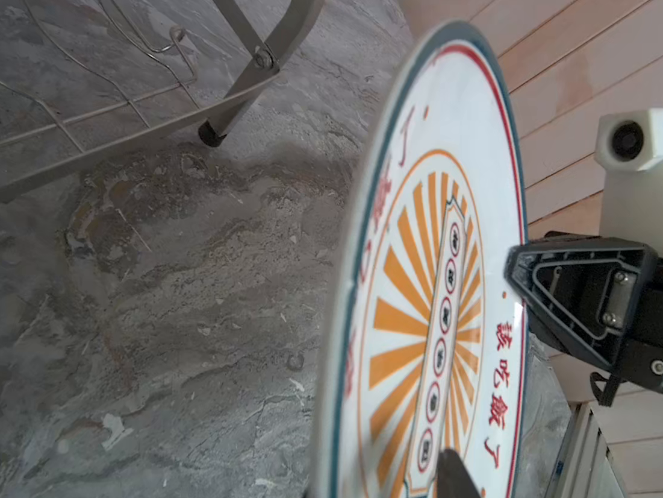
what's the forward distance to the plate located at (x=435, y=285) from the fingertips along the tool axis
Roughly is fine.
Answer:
3 centimetres
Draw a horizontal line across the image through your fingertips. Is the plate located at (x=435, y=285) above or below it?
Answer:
Above
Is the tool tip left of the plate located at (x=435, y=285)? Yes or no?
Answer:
Yes
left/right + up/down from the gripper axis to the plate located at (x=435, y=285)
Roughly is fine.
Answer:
Right: 1 centimetre, up: 3 centimetres
